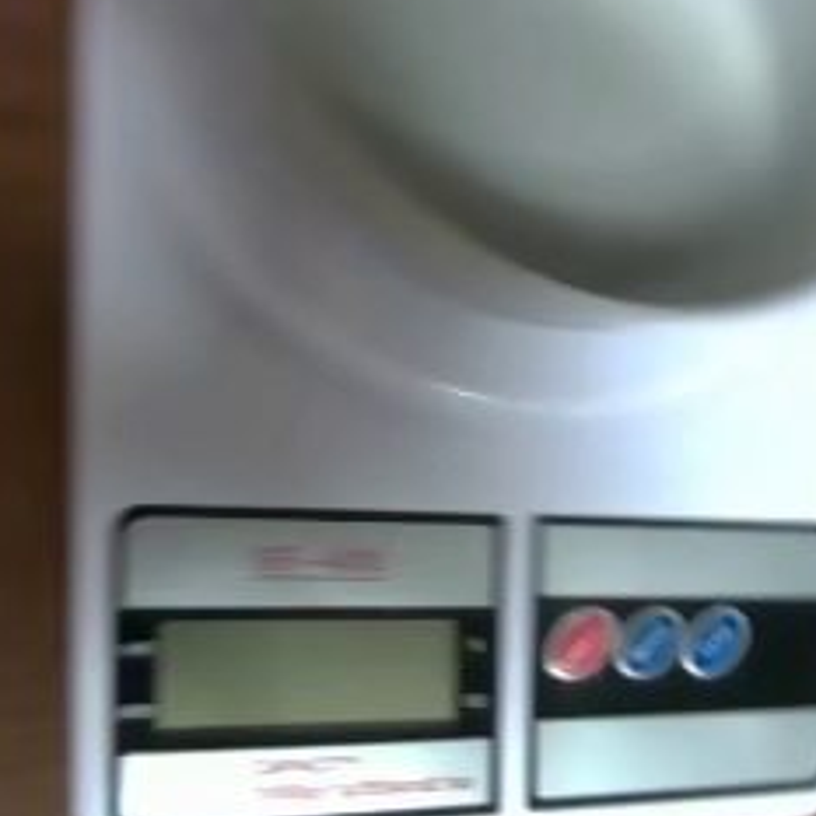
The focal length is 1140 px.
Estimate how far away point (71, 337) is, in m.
0.188
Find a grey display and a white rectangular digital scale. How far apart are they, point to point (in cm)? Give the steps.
Grey display: pixel (257, 674), depth: about 19.6 cm
White rectangular digital scale: pixel (467, 527), depth: about 21.0 cm
Offset in the image plane: about 4.4 cm
Depth offset = 21.0 - 19.6 = 1.4 cm
Total distance = sqrt(offset in the image plane^2 + depth offset^2) = sqrt(4.4^2 + 1.4^2) = 4.6 cm
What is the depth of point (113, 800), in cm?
18.8
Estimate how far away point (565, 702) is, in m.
0.219
